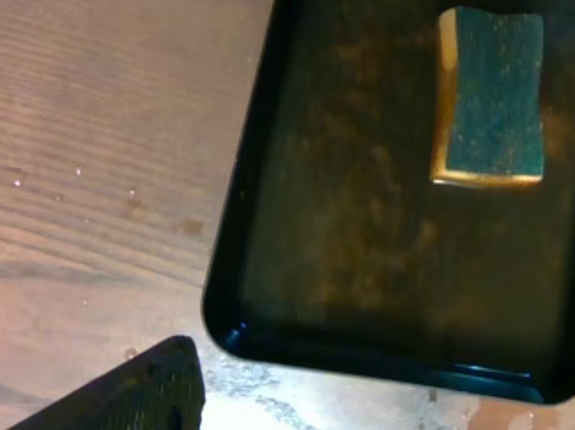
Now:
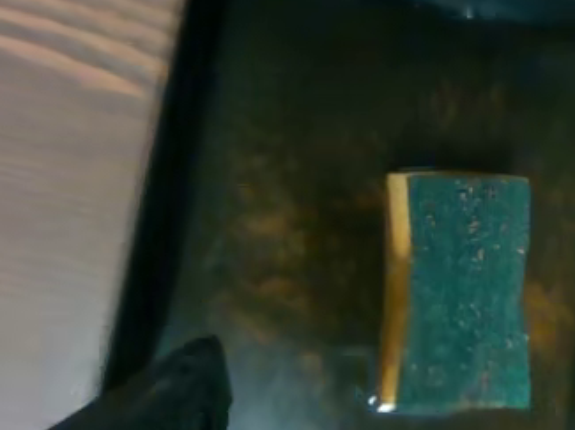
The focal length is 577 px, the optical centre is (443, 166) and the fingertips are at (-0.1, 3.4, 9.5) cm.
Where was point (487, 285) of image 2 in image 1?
[512, 89]
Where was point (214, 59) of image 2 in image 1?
out of view
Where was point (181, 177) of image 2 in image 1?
[293, 13]
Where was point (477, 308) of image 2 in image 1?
[504, 105]
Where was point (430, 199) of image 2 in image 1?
[471, 26]
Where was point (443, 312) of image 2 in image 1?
[480, 106]
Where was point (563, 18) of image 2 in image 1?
out of view
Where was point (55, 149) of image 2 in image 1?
out of view
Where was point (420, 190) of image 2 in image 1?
[464, 20]
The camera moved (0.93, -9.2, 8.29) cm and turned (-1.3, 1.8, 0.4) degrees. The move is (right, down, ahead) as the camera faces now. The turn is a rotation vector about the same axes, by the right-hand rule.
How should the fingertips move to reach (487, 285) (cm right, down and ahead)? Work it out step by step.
Same point in image 1: (512, 89)
Lens distortion: small
Without the rotation = (512, 89) rotated by (1.3, -1.8, -0.4) degrees = (493, 75)
Shift in y = 75 - 285 = -210 px
Pixels from centre = 75 - 166 = -91 px
Depth = (focal length × move down - pixels from centre × move ahead) / shift = (577 × (-9.2) - (-91) × 8.29) / (-210) = (-5308.4 - (-754.39)) / (-210) = -4554.01 / (-210) = 21.7 cm
Right of the camera = (x - centre x) × depth / focal length = (487 - 443) × 21.7 / 577 = 1.7 cm
Down from the camera = (y - centre y) × depth / focal length = (285 - 166) × 21.7 / 577 = 4.5 cm
From the fingertips = (right, down, depth) - fingertips = (1.7, 4.5, 21.7) - (-0.1, 3.4, 9.5) = (1.8, 1.1, 12.2) cm
Would closing now pinch that exact spot? no
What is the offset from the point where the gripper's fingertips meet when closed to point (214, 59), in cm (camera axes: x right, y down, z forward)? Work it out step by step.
Same point in image 1: out of view, so can't triangulate
Depth ≈ 22.3 cm
Right of the camera = (x - centre x) × depth / focal length = (214 - 443) × 22.3 / 577 = -8.9 cm
Down from the camera = (y - centre y) × depth / focal length = (59 - 166) × 22.3 / 577 = -4.1 cm
From the fingertips = (right, down, depth) - fingertips = (-8.9, -4.1, 22.3) - (-0.1, 3.4, 9.5) = (-8.8, -7.5, 12.8) cm
Would closing now pinch that exact spot? no
